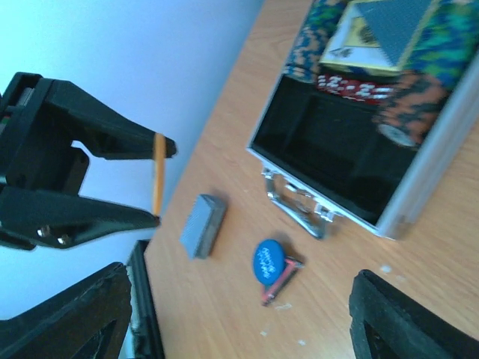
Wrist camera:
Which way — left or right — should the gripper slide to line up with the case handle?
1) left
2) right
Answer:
2
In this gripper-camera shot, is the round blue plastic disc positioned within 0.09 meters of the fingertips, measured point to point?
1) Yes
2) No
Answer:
2
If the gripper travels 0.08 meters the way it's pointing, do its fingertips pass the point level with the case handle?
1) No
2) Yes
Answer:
1
